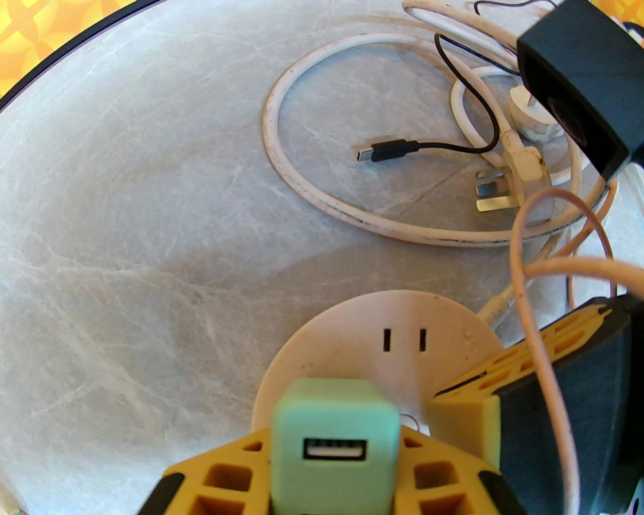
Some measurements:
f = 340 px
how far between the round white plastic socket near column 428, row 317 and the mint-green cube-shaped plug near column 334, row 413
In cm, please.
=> About 6 cm.
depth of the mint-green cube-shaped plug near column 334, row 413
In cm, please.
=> About 6 cm.
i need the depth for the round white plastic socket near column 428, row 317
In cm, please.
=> About 11 cm.
